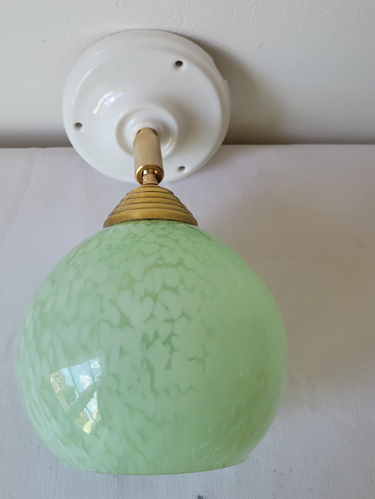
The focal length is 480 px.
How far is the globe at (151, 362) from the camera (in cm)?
28.1
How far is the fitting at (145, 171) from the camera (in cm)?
30.6
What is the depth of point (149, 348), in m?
0.208
